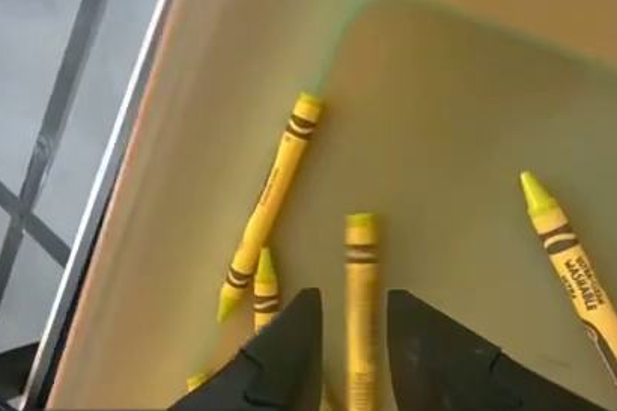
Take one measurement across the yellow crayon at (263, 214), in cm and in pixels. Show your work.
Actual span ≈ 8.8 cm
Edges: (220, 319), (312, 97)
Span in the image = √((312 - 220)² + (319 - 97)²) = 240 px
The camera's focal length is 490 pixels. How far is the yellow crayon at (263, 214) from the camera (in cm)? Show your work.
Distance = focal length × actual span / span in the image = 490 × 8.8 / 240 = 18.0 cm
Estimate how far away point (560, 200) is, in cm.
13.9
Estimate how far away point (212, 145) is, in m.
0.184
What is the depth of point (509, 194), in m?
0.145
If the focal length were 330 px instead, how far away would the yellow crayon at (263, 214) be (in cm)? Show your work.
Distance = focal length × actual span / span in the image = 330 × 8.8 / 240 = 12.1 cm
